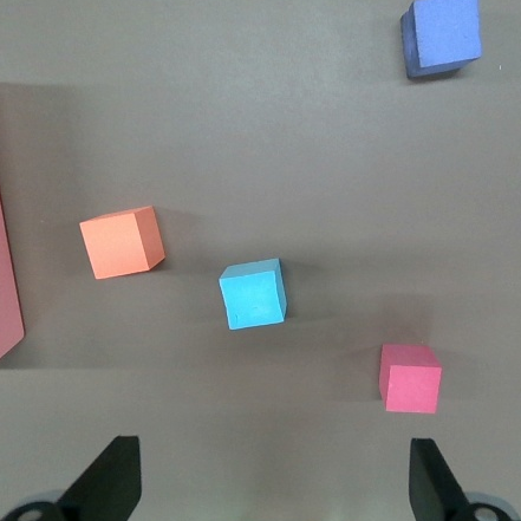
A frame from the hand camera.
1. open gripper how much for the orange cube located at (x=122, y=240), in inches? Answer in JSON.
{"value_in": 3.0}
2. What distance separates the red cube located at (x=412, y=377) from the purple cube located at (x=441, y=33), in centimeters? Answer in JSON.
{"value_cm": 35.2}
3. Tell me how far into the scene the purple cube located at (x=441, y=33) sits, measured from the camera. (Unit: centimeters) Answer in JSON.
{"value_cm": 42.3}
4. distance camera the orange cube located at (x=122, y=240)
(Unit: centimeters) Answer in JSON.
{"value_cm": 47.3}
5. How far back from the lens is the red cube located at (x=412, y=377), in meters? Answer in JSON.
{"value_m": 0.515}
